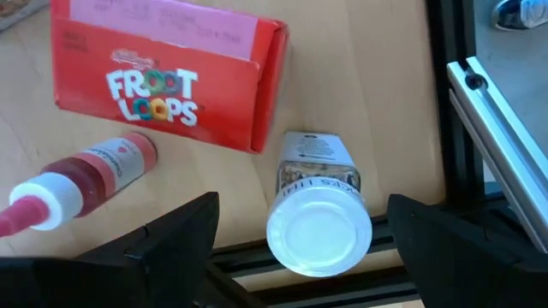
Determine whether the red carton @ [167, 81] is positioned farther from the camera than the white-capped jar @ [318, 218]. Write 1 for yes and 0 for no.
0
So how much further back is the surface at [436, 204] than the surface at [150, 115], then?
136 mm, approximately.
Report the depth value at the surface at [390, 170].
Looks like 219 mm.
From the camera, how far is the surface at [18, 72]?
The depth is 213 mm.
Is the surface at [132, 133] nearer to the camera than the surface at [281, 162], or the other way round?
The surface at [281, 162] is nearer the lens.
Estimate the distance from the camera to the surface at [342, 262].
The depth is 117 mm.
